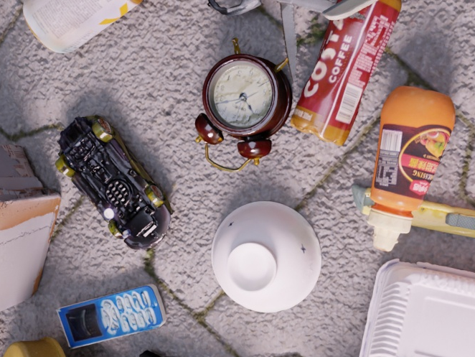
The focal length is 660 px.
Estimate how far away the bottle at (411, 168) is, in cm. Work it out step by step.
Edge pixels: (427, 89), (375, 248)
Real span ≈ 15.4 cm
Apparent span = √((427 − 375)² + (248 − 89)²) = 167 px
Depth = focal length × real span / apparent span = 660 × 15.4 / 167 = 60.9 cm
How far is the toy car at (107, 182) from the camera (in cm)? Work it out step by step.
Edge pixels: (67, 126), (162, 238)
Real span ≈ 15.5 cm
Apparent span = √((162 − 67)² + (238 − 126)²) = 147 px
Depth = focal length × real span / apparent span = 660 × 15.5 / 147 = 69.6 cm
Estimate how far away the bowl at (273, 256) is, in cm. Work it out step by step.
Edge pixels: (266, 200), (266, 312)
Real span ≈ 11.2 cm
Apparent span = 312 − 200 = 112 px
Depth = focal length × real span / apparent span = 660 × 11.2 / 112 = 66.0 cm
